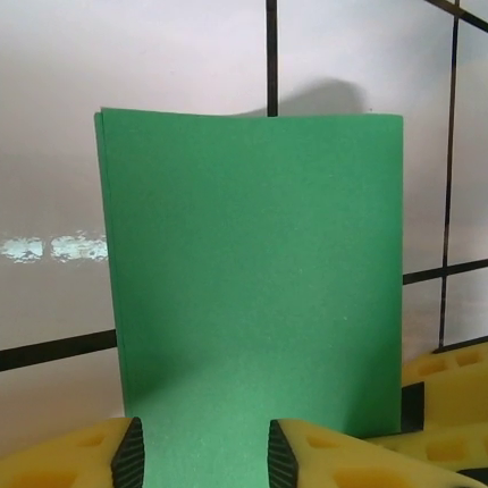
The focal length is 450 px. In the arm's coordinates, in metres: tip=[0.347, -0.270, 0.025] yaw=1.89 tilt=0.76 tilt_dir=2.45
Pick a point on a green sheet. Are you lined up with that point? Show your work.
Green sheet: at (238, 317)
Going straight down, the gripper lands at: (167, 416)
Error right in the picture ≈ 0.021 m
Error up in the picture ≈ 0.022 m
Picture right, in the arm's axes = (cos(yaw), sin(yaw)) = (cos(1.89), sin(1.89)) = (-0.314, 0.949)
Picture up, in the arm's axes = (-sin(yaw), cos(yaw)) = (-0.949, -0.314)
Move = error right × picture right + error up × picture up = 0.021 × (-0.314, 0.949) + 0.022 × (-0.949, -0.314) = (-0.027, 0.013) m
Goal = tip + move = (0.347, -0.270) + (-0.027, 0.013) = (0.320, -0.257) m
Length of the move = √((-0.027)² + 0.013²) = 0.030 m
Lined up (within 0.02 m)? 0.030 ≥ 0.02, so no
